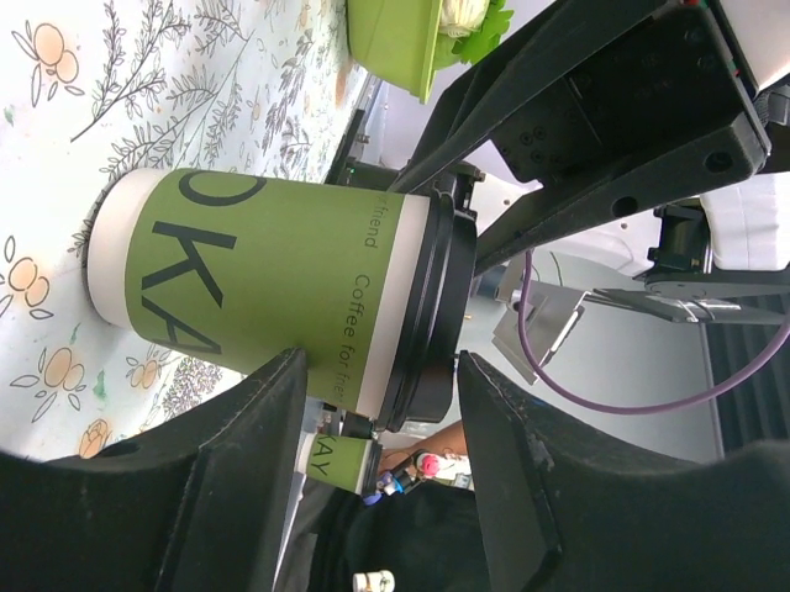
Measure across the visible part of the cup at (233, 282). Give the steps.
Actual span ~ 12.0 cm
Opposite edges: (88, 258), (461, 320)
Span in the image = sqrt((461 - 88)**2 + (320 - 258)**2) = 378 px
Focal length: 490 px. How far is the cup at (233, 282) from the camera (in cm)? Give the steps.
Distance = focal length * actual span / span in the image = 490 * 12.0 / 378 = 15.6 cm
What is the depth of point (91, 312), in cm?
16.6
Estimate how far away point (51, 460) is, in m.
0.163
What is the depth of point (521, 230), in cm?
19.8
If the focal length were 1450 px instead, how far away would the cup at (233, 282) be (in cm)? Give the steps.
Distance = focal length * actual span / span in the image = 1450 * 12.0 / 378 = 46.0 cm
